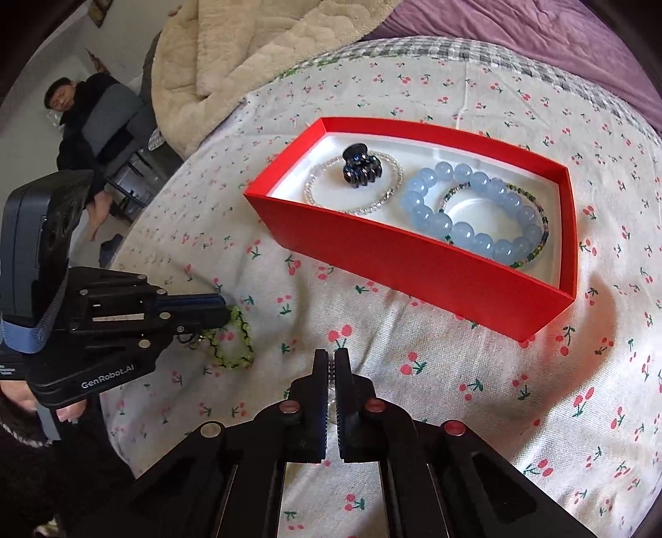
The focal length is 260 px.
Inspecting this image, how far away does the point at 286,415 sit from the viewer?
7.4 centimetres

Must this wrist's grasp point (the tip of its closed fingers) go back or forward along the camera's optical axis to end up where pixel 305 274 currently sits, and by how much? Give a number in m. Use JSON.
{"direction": "forward", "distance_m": 0.039}

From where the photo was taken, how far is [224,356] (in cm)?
16.1

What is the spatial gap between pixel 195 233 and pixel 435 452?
0.271 m

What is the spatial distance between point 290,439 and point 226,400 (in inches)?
3.98

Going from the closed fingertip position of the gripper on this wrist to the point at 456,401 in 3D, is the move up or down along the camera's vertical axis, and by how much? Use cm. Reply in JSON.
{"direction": "down", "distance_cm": 2.0}

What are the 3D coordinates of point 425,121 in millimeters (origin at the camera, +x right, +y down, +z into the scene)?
(90, -164, 194)

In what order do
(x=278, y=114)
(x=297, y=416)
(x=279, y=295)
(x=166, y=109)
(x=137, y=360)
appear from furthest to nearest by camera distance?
1. (x=166, y=109)
2. (x=278, y=114)
3. (x=279, y=295)
4. (x=137, y=360)
5. (x=297, y=416)

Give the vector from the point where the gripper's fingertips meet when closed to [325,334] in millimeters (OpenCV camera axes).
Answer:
(-5, -12, 18)

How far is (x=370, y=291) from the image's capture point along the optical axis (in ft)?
0.484

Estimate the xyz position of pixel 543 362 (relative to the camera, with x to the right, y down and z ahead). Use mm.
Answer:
(113, 38, 98)

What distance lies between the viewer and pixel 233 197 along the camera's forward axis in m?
0.236

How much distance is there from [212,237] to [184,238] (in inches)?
2.30

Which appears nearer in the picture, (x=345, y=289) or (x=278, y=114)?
(x=345, y=289)

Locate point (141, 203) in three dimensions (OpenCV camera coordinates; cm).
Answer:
(-108.8, -50.1, 109.3)

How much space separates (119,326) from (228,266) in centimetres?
9.9

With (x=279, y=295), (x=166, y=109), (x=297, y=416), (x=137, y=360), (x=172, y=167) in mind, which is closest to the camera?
(x=297, y=416)

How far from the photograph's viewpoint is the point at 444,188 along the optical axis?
12.6 centimetres

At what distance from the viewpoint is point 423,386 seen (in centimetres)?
12.0

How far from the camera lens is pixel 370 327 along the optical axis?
0.140 meters

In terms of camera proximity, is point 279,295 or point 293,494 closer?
point 293,494

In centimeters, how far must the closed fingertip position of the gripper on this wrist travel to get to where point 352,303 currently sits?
3.7

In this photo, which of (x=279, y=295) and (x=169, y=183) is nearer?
(x=279, y=295)

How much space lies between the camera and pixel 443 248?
0.291ft

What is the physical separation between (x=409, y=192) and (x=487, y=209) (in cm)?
4.5

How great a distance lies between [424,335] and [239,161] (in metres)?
0.287

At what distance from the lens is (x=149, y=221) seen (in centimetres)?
33.4
